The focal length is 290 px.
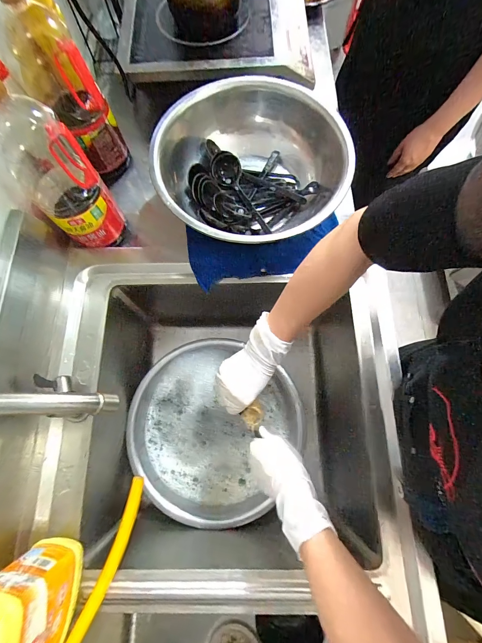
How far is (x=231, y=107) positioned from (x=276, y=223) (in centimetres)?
25.2

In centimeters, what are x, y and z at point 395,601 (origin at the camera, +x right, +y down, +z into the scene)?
(21.7, 39.4, 40.2)

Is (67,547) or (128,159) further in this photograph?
(128,159)

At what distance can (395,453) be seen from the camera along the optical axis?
45.6cm

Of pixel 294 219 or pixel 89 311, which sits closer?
pixel 89 311

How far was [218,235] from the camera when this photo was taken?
1.548 ft

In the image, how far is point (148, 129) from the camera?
78.9 cm

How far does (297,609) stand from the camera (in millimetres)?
396

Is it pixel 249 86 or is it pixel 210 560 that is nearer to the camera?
pixel 210 560

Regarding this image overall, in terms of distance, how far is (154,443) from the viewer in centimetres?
65.7

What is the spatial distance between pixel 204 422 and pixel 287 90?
0.714 metres

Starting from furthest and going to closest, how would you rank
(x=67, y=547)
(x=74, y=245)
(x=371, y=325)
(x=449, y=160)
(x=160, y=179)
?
(x=449, y=160)
(x=371, y=325)
(x=74, y=245)
(x=160, y=179)
(x=67, y=547)

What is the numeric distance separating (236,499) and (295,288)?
19.64 inches

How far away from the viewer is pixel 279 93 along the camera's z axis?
56.8 centimetres

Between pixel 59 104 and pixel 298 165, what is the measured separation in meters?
0.447

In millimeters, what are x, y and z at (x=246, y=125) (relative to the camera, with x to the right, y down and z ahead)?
(12, -414, 615)

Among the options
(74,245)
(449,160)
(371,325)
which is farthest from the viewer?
(449,160)

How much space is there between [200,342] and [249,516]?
37.5cm

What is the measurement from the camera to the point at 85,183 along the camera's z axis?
1.531ft

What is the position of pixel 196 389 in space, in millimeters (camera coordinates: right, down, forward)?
(-104, 163, 676)

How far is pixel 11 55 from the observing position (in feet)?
1.433

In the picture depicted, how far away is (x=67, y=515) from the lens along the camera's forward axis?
17.09 inches

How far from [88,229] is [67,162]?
110 mm
